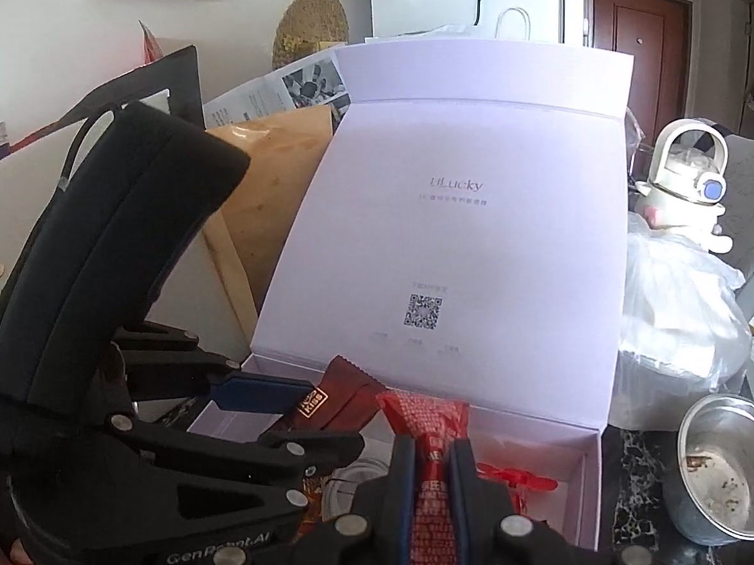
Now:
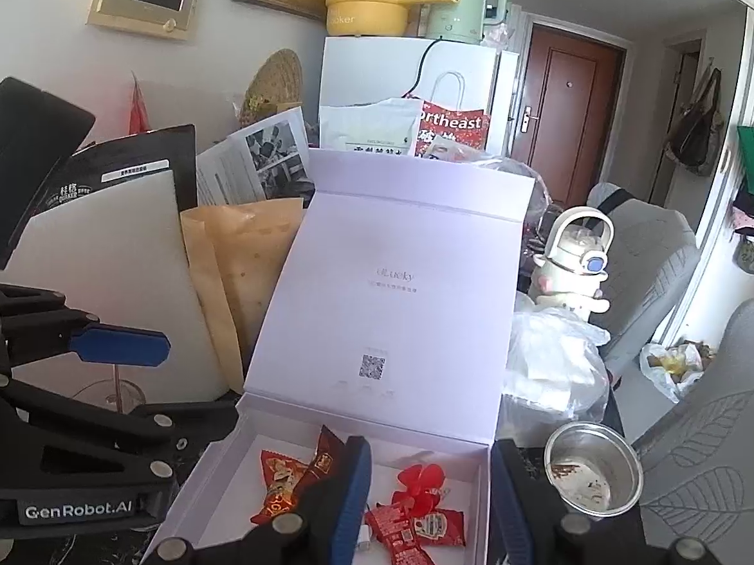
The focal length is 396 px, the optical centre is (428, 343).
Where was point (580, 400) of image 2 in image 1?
[726, 362]
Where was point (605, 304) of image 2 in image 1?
[728, 243]
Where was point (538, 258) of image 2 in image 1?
[641, 185]
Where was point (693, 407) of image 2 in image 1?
out of view
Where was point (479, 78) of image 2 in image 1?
[545, 14]
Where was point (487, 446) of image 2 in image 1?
[596, 430]
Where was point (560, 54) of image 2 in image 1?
[625, 10]
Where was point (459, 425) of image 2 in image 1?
[553, 398]
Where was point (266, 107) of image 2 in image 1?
[304, 46]
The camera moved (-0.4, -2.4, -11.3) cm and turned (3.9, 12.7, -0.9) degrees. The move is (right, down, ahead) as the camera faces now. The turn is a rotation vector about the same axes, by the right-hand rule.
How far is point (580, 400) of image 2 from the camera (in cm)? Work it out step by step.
In image 1: (726, 362)
Lens distortion: too large to triangulate
Depth by eye ≈ 33.3 cm
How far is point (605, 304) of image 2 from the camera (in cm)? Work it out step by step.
In image 1: (728, 243)
Lens distortion: too large to triangulate
Depth by eye ≈ 48.7 cm
